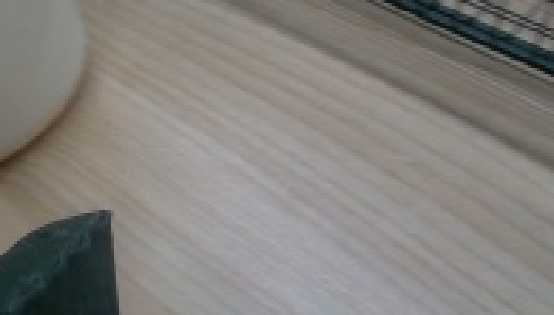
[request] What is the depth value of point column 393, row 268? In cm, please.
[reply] 15.0cm
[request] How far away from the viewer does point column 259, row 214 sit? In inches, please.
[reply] 6.4in
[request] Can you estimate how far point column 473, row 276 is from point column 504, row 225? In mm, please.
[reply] 17mm
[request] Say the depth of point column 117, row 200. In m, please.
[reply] 0.171m
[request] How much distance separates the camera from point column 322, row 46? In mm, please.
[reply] 201mm
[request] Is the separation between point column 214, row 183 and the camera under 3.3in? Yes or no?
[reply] no
